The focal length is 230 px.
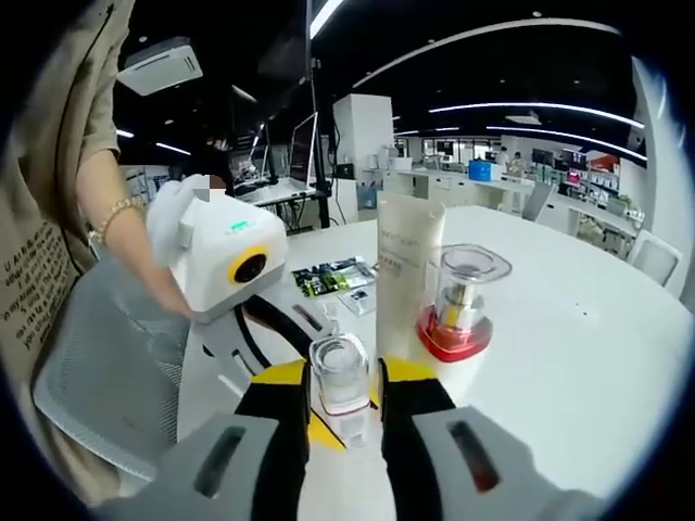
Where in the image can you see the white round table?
(565, 326)

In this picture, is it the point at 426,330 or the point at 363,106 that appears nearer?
the point at 426,330

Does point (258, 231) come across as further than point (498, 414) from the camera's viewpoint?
No

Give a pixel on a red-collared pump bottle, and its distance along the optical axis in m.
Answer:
(458,315), 0.099 m

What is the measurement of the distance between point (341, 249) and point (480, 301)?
479 mm

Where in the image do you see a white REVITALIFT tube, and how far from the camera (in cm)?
[407,261], 13.4 cm

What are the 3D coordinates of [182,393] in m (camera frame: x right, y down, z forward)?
(-0.192, 0.158, 0.185)

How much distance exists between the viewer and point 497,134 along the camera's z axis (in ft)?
13.083

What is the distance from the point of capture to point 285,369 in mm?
97

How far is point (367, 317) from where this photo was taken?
12.50 inches

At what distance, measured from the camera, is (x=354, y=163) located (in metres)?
4.274

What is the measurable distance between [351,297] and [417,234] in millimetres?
253

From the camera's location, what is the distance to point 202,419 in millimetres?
160

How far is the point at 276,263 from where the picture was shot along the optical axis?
0.142m

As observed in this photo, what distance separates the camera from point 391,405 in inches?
2.93

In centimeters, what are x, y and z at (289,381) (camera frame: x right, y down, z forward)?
(-2.4, 5.2, 8.6)

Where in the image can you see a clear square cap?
(340, 382)

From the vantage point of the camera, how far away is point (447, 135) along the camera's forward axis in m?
4.697

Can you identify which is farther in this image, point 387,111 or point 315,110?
point 387,111

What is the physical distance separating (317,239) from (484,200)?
8.280 feet

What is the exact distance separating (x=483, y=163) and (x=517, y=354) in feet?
9.165
